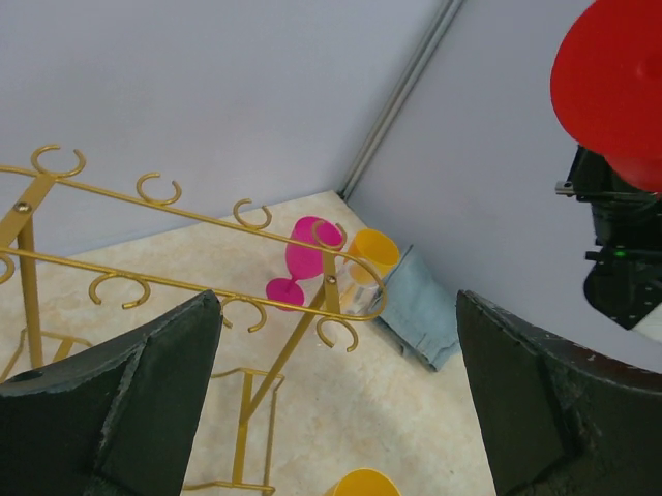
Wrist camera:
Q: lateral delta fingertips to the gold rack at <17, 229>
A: Just about 20.9 cm left.
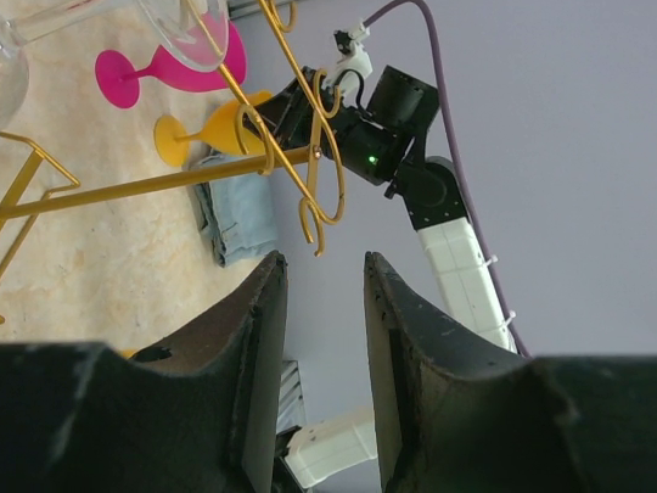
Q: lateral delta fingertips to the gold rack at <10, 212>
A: Just about 26.1 cm left.
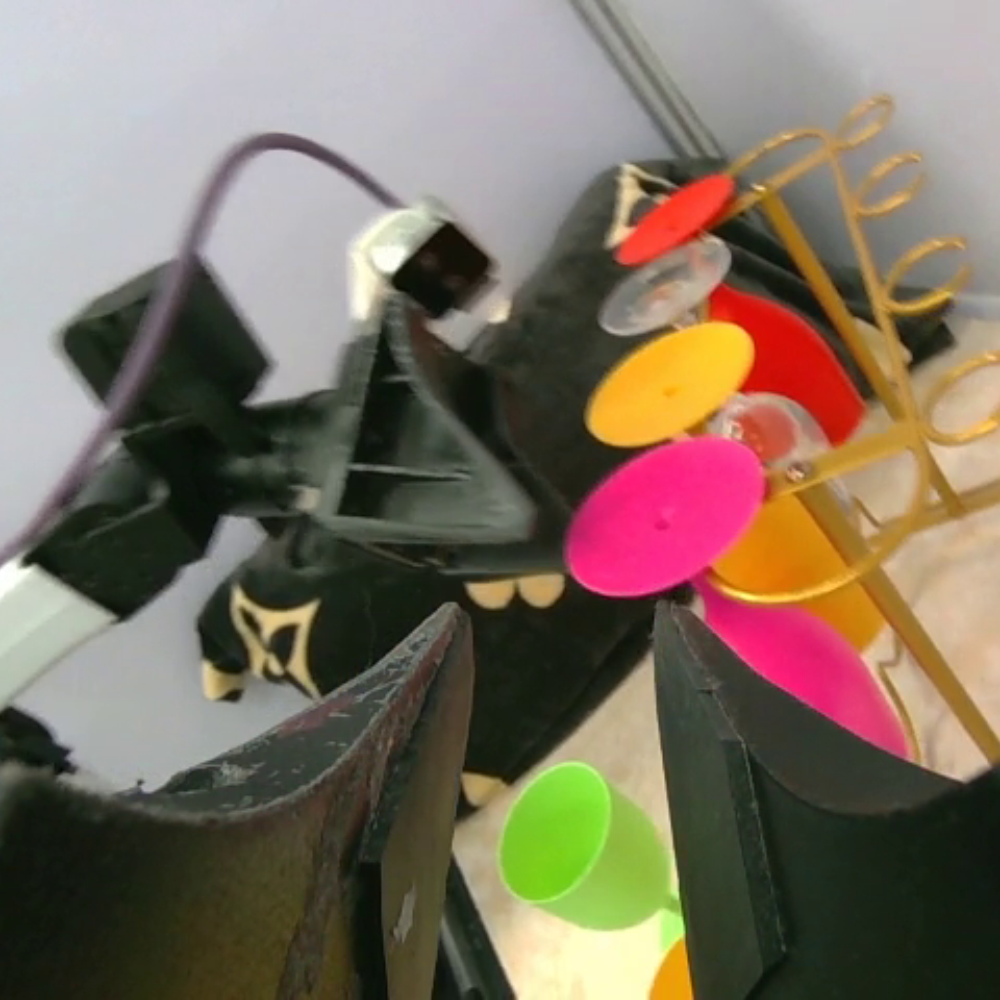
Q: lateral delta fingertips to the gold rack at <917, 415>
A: Just about 10.8 cm right.
